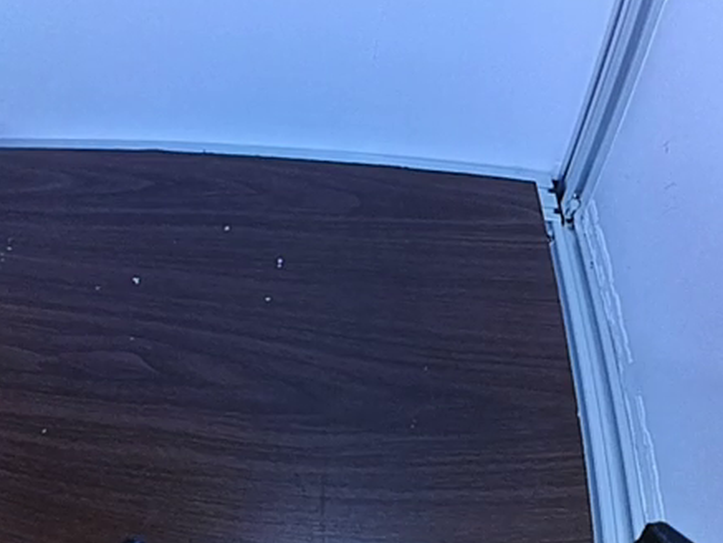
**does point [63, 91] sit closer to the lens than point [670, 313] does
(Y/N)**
N

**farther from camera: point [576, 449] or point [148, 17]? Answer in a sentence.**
Point [148, 17] is the farther one.

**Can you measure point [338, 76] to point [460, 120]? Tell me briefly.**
Around 0.12 m, point to point.

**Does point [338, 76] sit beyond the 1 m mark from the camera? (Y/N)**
N

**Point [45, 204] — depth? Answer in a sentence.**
The depth is 0.46 m.

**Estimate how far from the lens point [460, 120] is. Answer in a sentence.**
The camera is 0.50 m from point [460, 120].

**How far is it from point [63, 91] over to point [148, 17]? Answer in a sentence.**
It comes to 0.14 m.

